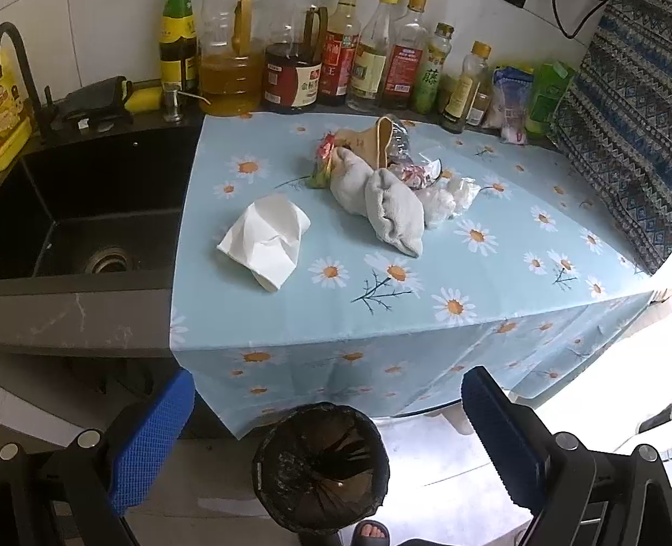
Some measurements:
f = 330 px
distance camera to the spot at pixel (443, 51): 521 millimeters
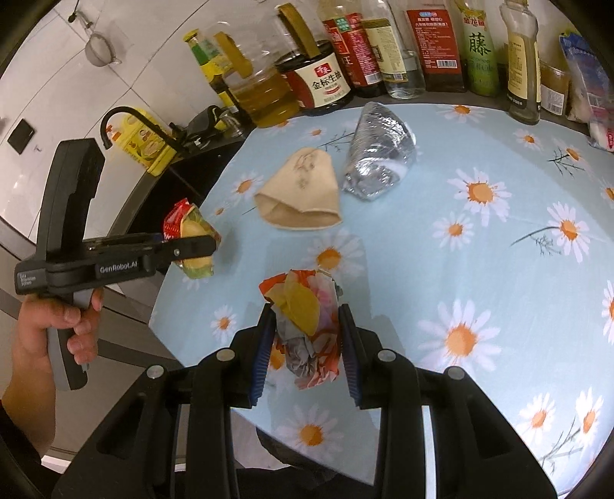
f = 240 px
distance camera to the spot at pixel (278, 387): 177 millimeters
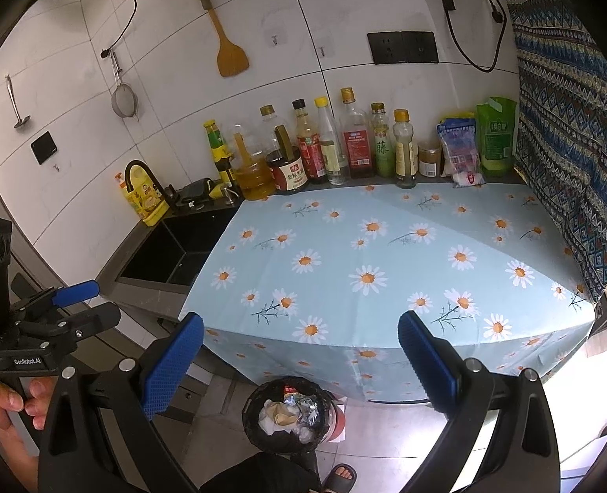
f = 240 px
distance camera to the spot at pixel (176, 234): 891 millimeters
